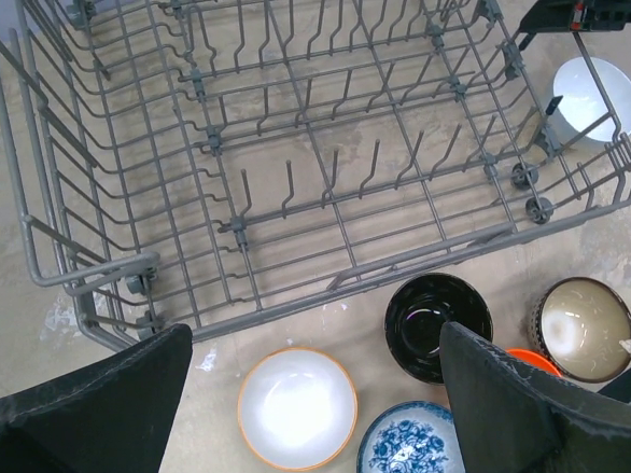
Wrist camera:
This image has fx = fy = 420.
To be level with the black bowl near (434, 298), the gripper must still advance twenty centimetres.
From the fingertips, the distance to the white bowl near (297, 395) comes to thirty-one centimetres.
Only counting the approach direction, the blue-and-white patterned bowl near (410, 468) is forward of the fingertip plane by five centimetres.
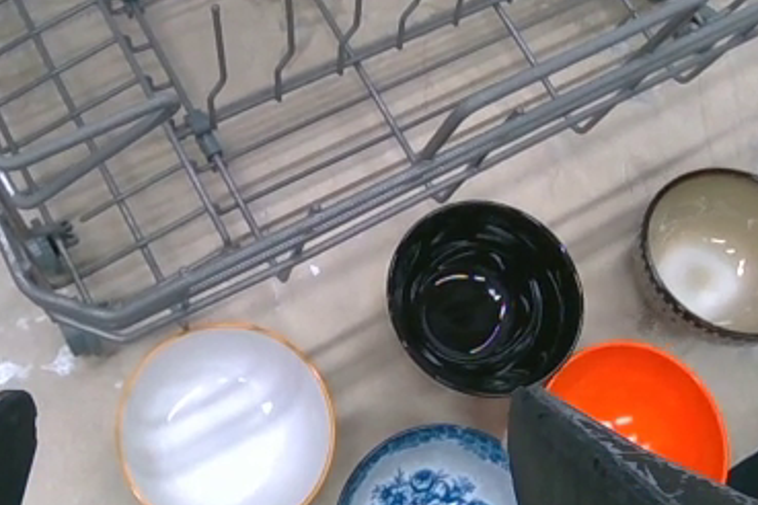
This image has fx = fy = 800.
To be level with the glossy black bowl near (483, 290), the gripper must still advance twenty-four centimetres.
From the fingertips, the distance to the orange-red bowl near (629, 386) comes to thirty-seven centimetres.
Only counting the approach direction, the white bowl near (224, 417) is forward of the fingertip plane by sixteen centimetres.
